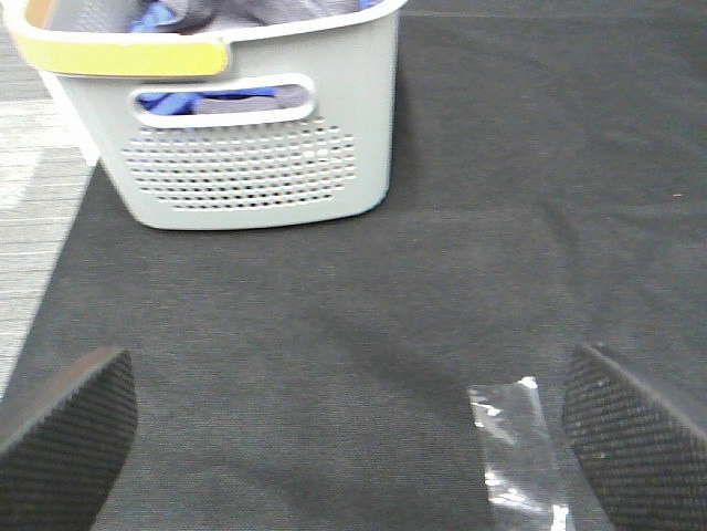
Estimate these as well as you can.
- What's the distance from my viewpoint to the basket at (x=244, y=166)? No need to be exact. Tell me briefly.
- 413 mm.
- What's the distance from my viewpoint to pixel (x=600, y=509)? No need to be exact. Tell me briefly.
- 323 mm.
- What's the distance from my viewpoint to pixel (x=77, y=50)? No need to be exact. Tell me briefly.
- 329 mm.
- What's the distance from my viewpoint to pixel (x=381, y=489)? No need to be exact. Tell me briefly.
- 336 mm.
